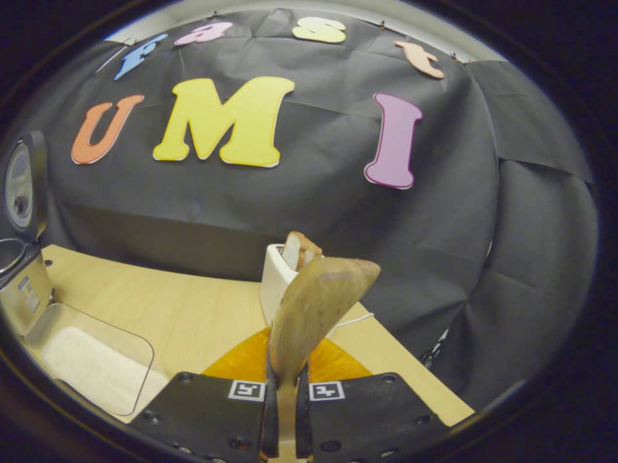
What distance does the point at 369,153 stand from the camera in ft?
1.679

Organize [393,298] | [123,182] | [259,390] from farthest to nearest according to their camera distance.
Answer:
[393,298] > [123,182] > [259,390]

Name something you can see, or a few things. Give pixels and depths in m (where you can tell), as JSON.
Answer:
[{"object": "toaster", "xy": [277, 283]}, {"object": "wooden spoon", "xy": [314, 312], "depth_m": 0.074}]

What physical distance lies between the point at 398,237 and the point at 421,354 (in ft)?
1.938

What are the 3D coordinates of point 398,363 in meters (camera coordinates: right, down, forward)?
(0.192, 0.290, 0.317)

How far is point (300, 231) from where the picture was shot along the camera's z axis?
1.782 ft

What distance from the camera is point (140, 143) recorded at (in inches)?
15.85

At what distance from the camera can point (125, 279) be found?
38.3 centimetres

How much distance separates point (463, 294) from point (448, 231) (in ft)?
0.940

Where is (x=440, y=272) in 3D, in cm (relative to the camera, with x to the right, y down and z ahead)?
(43.8, 13.7, 59.1)

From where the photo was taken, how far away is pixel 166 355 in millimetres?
223

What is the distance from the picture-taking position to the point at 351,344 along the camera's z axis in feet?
1.213

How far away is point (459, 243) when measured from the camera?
1.868 ft

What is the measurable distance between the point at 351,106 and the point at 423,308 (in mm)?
733

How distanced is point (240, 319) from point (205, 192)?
0.351m

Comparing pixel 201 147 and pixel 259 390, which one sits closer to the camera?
pixel 259 390

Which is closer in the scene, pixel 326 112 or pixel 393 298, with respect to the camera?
pixel 326 112

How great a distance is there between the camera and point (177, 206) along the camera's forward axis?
0.467 m
